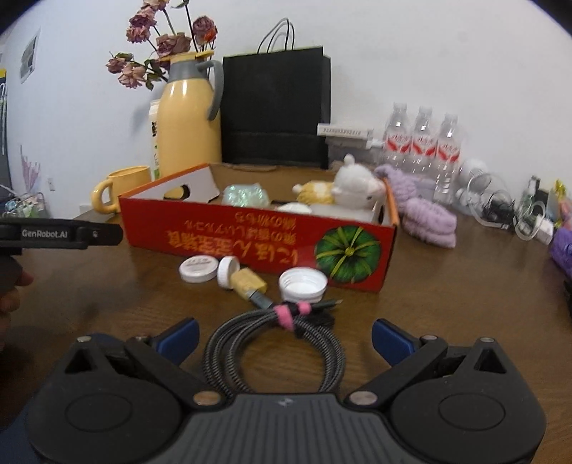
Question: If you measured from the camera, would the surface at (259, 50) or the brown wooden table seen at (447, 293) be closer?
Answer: brown wooden table seen at (447, 293)

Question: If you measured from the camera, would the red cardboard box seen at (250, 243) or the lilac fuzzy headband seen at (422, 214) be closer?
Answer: red cardboard box

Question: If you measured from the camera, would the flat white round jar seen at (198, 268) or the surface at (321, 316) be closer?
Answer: surface at (321, 316)

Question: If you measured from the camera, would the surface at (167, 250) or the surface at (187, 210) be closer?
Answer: surface at (187, 210)

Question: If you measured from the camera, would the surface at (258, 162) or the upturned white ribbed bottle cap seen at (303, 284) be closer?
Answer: upturned white ribbed bottle cap seen at (303, 284)

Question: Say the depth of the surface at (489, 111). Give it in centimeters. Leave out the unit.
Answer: 43.5

